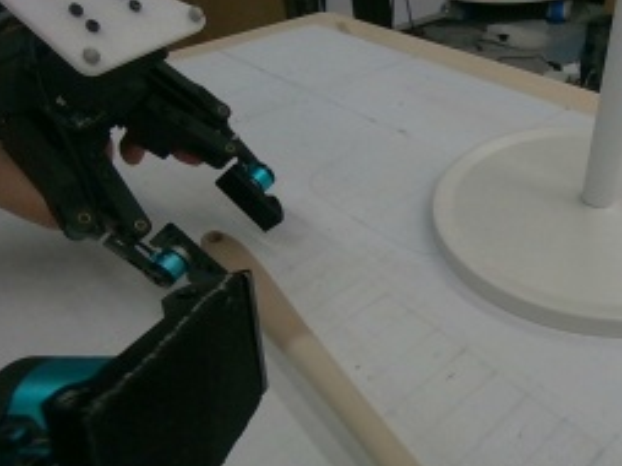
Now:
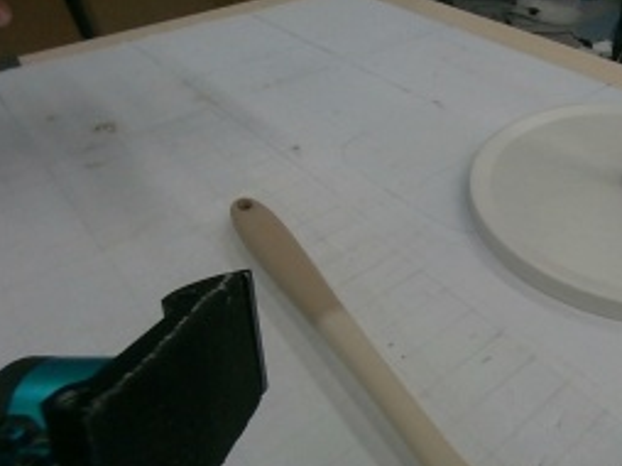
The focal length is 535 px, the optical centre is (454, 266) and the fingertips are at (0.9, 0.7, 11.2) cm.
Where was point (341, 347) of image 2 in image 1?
[309, 371]
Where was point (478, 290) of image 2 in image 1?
[442, 310]
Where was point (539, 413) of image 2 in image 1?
[501, 425]
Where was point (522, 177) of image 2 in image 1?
[483, 200]
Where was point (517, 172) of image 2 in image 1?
[479, 196]
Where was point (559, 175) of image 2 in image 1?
[518, 196]
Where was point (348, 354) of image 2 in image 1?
[316, 377]
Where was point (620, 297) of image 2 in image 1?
[577, 311]
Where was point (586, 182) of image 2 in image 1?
[544, 202]
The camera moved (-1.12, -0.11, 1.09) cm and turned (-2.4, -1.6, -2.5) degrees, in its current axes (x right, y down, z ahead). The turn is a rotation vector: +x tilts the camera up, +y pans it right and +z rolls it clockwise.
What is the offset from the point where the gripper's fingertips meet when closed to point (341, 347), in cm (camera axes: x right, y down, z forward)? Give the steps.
In image 1: (309, 371)
Lens distortion: small
Without the rotation = (309, 371) rotated by (2.4, 1.6, 2.5) degrees = (322, 341)
Disparity in x = 322 - 341 = -19 px
Pixels from centre = 322 - 454 = -132 px
Depth = (focal length * move right - pixels from centre * move ahead) / disparity = (535 * (-1.12) - (-132) * 1.09) / (-19) = (-599.2 - (-143.88)) / (-19) = -455.32 / (-19) = 24.0 cm
Right of the camera = (x - centre x) * depth / focal length = (341 - 454) * 24.0 / 535 = -5.1 cm
Down from the camera = (y - centre y) * depth / focal length = (347 - 266) * 24.0 / 535 = 3.6 cm
From the fingertips = (right, down, depth) - fingertips = (-5.1, 3.6, 24.0) - (0.9, 0.7, 11.2) = (-6.0, 2.9, 12.8) cm
Between the fingers? no
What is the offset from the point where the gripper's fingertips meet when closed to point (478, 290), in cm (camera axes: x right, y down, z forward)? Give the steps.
In image 1: (442, 310)
Lens distortion: small
Without the rotation = (442, 310) rotated by (2.4, 1.6, 2.5) degrees = (456, 287)
Disparity in x = 456 - 478 = -22 px
Pixels from centre = 456 - 454 = 2 px
Depth = (focal length * move right - pixels from centre * move ahead) / disparity = (535 * (-1.12) - 2 * 1.09) / (-22) = (-599.2 - 2.18) / (-22) = -601.38 / (-22) = 27.3 cm
Right of the camera = (x - centre x) * depth / focal length = (478 - 454) * 27.3 / 535 = 1.2 cm
Down from the camera = (y - centre y) * depth / focal length = (290 - 266) * 27.3 / 535 = 1.2 cm
From the fingertips = (right, down, depth) - fingertips = (1.2, 1.2, 27.3) - (0.9, 0.7, 11.2) = (0.3, 0.5, 16.1) cm
Between the fingers? no
